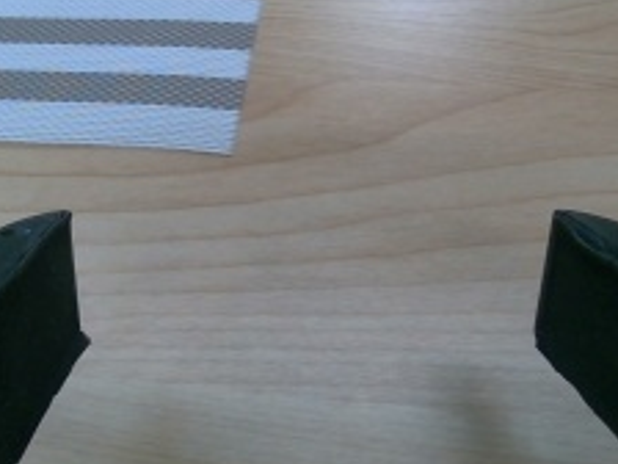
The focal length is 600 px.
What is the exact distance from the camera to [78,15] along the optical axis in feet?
0.586

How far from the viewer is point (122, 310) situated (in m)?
0.131

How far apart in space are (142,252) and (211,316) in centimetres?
2.4

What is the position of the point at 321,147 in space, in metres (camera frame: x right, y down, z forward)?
(0.003, -0.021, 0.153)

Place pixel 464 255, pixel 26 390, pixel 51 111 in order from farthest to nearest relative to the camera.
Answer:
pixel 51 111 → pixel 464 255 → pixel 26 390

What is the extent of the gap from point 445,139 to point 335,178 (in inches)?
1.19

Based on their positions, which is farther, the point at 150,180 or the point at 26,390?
the point at 150,180

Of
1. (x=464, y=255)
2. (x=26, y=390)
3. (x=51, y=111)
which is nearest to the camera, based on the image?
(x=26, y=390)

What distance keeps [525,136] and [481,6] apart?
49 millimetres

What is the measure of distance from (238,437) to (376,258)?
1.92 inches

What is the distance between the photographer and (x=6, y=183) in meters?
0.147

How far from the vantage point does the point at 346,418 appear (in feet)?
0.394

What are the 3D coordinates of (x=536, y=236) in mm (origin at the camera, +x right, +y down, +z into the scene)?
(51, 1, 140)

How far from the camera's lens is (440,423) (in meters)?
0.120

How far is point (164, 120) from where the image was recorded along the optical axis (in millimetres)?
157

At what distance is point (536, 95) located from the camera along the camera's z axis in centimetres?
16.1

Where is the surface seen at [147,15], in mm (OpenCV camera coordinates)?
(-50, -67, 178)

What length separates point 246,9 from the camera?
17.8 cm

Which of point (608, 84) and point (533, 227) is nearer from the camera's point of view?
point (533, 227)

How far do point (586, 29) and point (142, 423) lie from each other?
0.514 feet

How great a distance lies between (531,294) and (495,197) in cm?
2.5

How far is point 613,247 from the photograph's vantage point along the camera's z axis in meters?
0.082
